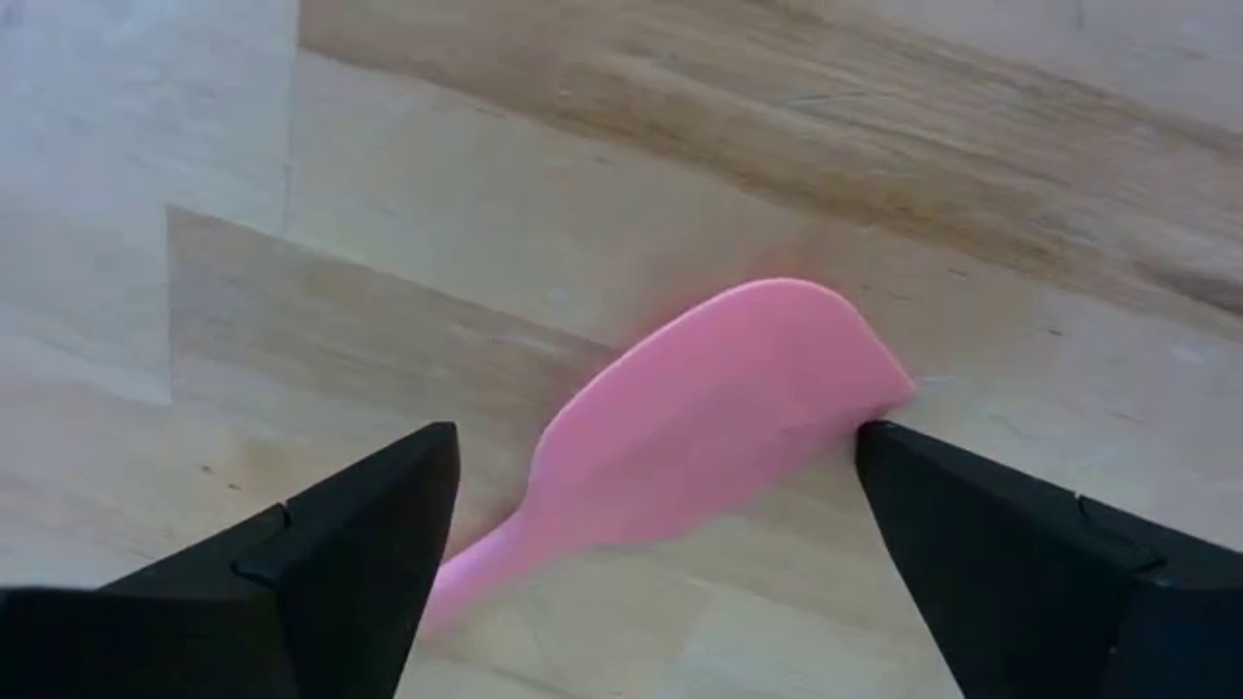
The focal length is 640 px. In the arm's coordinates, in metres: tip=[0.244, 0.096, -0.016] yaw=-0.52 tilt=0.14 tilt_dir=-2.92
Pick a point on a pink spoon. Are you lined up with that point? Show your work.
Pink spoon: at (762, 377)
Where the gripper would land: (679, 457)
Offset right in the picture ≈ 0.011 m
Offset up in the picture ≈ 0.020 m
Picture right, in the arm's axes = (cos(yaw), sin(yaw)) = (cos(-0.52), sin(-0.52)) = (0.868, -0.497)
Picture up, in the arm's axes = (-sin(yaw), cos(yaw)) = (0.497, 0.868)
Move = offset right × picture right + offset up × picture up = 0.011 × (0.868, -0.497) + 0.020 × (0.497, 0.868) = (0.019, 0.012) m
Goal = tip + move = (0.244, 0.096) + (0.019, 0.012) = (0.263, 0.108) m
Distance to move = √(0.019² + 0.012²) = 0.022 m
Lined up (within 0.02 m)? 0.022 ≥ 0.02, so no
